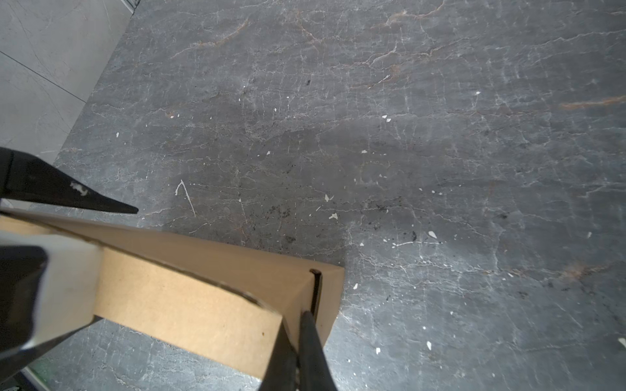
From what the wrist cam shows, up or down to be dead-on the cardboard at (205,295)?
up
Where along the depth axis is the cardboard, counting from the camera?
0.085 m
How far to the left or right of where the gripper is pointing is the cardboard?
left 0.038 m
